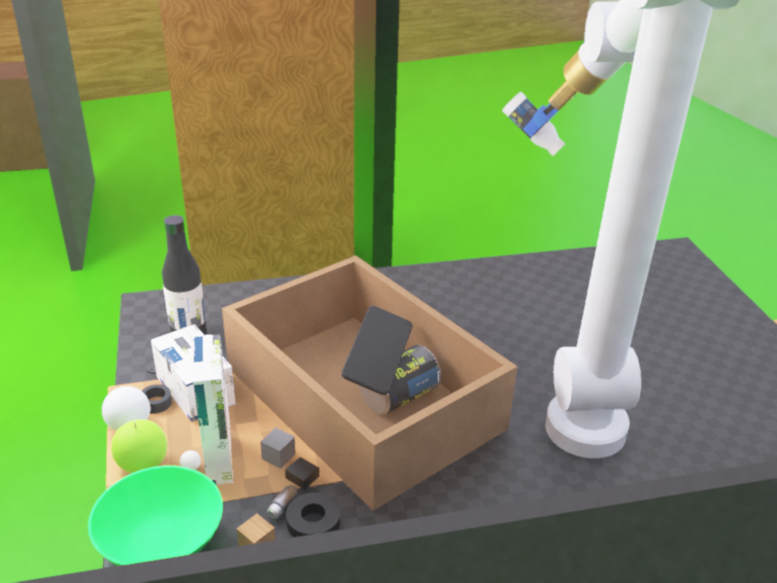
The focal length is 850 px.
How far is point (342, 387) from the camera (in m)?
1.34
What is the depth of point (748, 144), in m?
4.16
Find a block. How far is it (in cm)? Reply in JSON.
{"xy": [302, 472], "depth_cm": 116.0}
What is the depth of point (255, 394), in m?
1.32
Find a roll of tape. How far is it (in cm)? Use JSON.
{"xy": [158, 392], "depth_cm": 130.8}
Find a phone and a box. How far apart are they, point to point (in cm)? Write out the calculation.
Phone: at (377, 350), depth: about 127.0 cm
Box: at (213, 408), depth: about 108.8 cm
Difference across the image: about 21.8 cm
Depth difference = 127.0 - 108.8 = 18.2 cm
Distance = sqrt(difference across the image^2 + depth difference^2) = sqrt(21.8^2 + 18.2^2) = 28.4 cm
